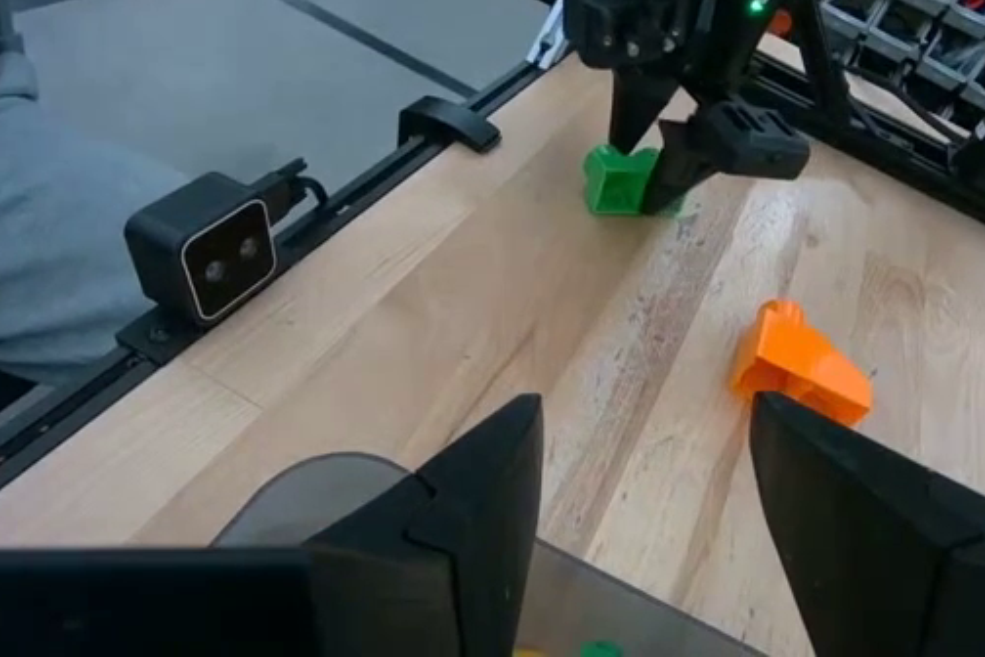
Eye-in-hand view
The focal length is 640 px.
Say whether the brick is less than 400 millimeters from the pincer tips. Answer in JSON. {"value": true}
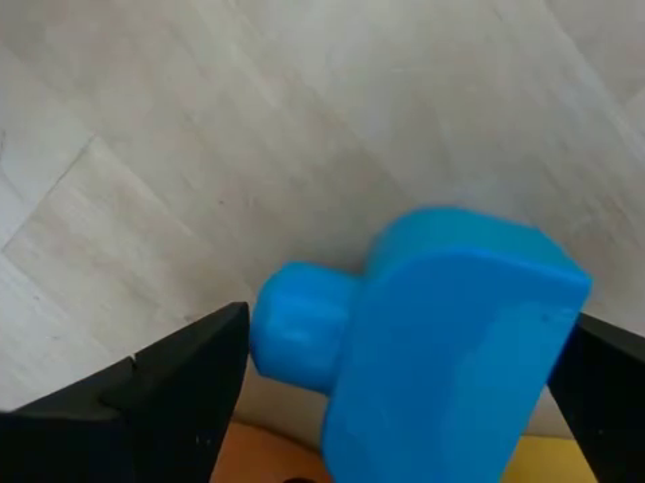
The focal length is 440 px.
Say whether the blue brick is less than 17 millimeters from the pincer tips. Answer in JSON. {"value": false}
